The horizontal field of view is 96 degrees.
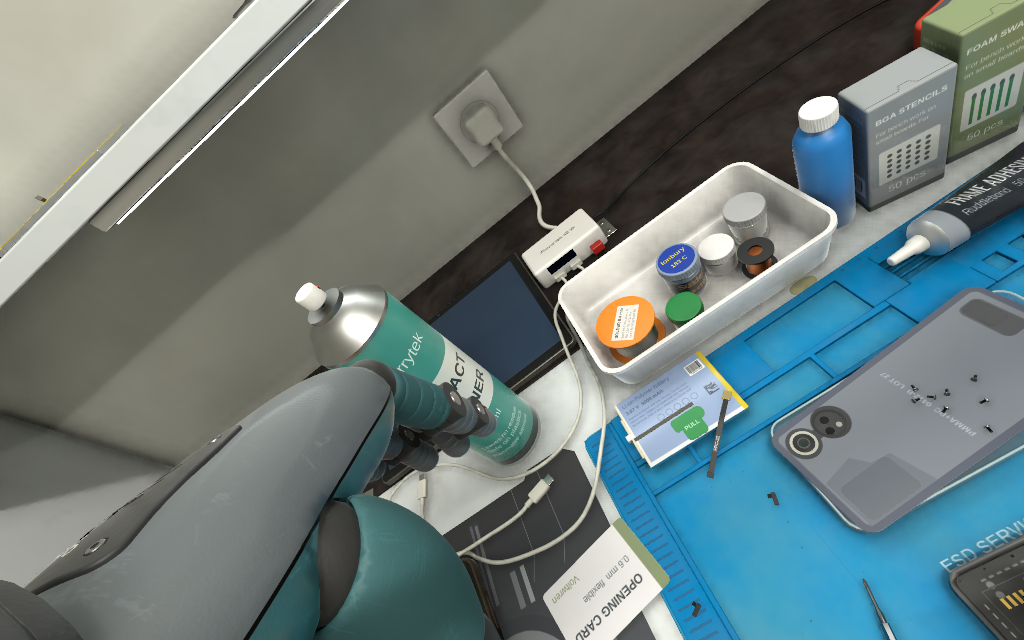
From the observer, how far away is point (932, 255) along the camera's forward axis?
1.073 ft

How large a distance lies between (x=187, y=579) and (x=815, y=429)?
1.122 ft

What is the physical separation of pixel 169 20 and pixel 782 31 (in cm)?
66.1

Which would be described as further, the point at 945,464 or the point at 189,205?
the point at 189,205

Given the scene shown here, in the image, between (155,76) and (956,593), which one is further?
(155,76)

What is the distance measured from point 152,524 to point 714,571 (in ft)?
1.060

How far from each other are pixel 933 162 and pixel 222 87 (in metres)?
0.501

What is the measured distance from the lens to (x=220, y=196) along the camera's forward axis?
0.536 meters

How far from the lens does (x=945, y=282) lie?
0.313 m

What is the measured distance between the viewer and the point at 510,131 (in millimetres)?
589

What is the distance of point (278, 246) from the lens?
593 millimetres

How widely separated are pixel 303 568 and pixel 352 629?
17 millimetres

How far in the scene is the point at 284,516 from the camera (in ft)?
0.258

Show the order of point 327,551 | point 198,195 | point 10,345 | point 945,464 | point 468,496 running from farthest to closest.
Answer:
point 10,345 → point 198,195 → point 468,496 → point 945,464 → point 327,551

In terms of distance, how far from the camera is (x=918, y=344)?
29.6cm

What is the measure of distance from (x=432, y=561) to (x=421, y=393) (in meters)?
0.068

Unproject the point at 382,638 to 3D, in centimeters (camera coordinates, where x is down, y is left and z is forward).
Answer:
(5.9, 2.4, 8.5)

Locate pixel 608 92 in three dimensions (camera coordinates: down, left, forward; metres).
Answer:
(-0.301, -0.128, 0.609)

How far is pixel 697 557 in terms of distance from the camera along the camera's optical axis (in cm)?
30.9

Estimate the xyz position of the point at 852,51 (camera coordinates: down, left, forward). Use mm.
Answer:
(-278, -352, 476)

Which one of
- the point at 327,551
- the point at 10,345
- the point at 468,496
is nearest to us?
the point at 327,551

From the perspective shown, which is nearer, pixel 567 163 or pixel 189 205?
pixel 189 205

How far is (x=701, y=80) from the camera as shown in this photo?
58.7cm
